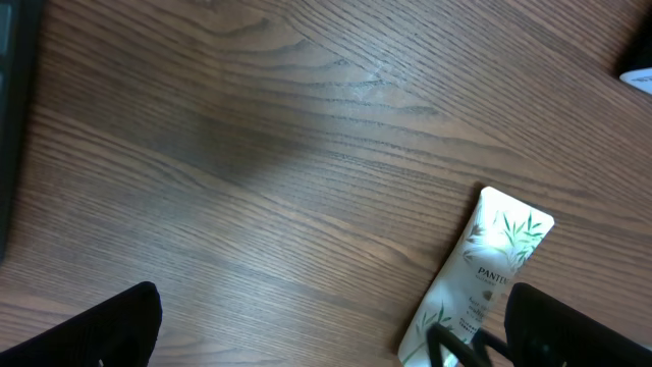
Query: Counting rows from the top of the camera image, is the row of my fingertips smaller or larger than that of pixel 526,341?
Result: The row number is smaller for the fingertips.
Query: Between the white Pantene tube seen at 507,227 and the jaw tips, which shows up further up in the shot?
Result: In the shot, the white Pantene tube seen at 507,227 appears further up.
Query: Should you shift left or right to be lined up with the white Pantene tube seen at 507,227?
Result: Easy: right.
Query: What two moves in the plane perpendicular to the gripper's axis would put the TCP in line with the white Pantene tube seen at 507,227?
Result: Move the gripper 0.167 meters to the right and 0.097 meters down.
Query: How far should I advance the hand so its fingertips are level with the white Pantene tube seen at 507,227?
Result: About 0.184 meters, forward only.
